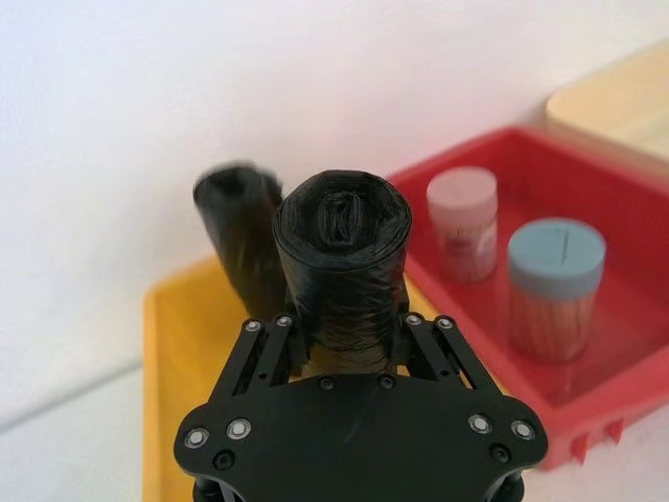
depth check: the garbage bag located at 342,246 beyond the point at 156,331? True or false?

False.

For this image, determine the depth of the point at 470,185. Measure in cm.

Around 30.9 cm.

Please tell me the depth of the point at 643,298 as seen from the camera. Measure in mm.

Around 295 mm.

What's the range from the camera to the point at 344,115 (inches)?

Around 12.7 in.

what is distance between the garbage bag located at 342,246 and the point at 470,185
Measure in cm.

Around 21.4 cm.

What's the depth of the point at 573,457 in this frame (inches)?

Around 8.9 in.

